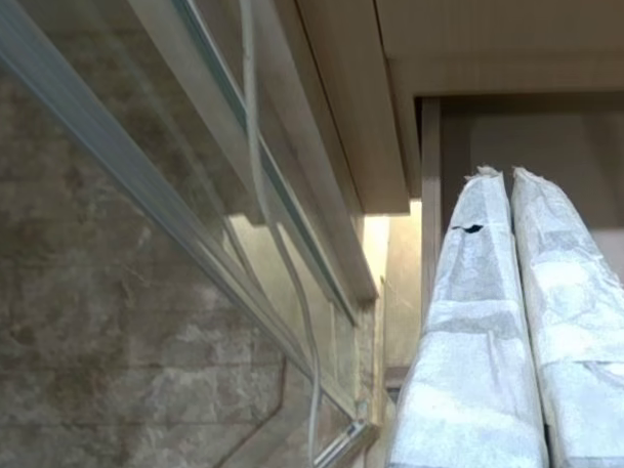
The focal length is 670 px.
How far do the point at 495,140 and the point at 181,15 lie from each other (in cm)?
45.5

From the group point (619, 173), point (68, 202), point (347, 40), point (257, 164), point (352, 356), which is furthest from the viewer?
point (68, 202)

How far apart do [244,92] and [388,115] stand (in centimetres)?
22.1

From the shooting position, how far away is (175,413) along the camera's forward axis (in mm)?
872

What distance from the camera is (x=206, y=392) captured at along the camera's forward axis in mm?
882

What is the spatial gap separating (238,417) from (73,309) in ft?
0.917

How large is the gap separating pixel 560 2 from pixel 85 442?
744 millimetres

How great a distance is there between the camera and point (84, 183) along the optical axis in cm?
104.0

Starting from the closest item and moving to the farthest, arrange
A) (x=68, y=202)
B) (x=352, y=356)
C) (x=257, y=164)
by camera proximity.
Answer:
(x=257, y=164)
(x=352, y=356)
(x=68, y=202)

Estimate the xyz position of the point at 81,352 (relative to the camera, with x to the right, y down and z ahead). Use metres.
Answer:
(-0.293, 0.153, 0.935)

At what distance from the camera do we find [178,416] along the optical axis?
870mm

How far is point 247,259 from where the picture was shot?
1.403 feet

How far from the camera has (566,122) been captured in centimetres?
71.4

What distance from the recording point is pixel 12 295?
3.271 feet

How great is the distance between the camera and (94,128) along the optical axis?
9.53 inches

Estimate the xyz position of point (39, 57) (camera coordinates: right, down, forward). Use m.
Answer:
(-0.080, -0.053, 0.217)

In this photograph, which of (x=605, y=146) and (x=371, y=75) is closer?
(x=371, y=75)

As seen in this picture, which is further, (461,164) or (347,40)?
(461,164)

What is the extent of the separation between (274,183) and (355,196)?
0.213 m

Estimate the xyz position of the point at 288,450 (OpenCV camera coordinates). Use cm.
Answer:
(-2.8, 26.2, 83.3)

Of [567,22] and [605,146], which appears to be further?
[605,146]

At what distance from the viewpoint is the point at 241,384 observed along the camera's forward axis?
88.3cm

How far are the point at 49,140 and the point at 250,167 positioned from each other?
0.758 meters
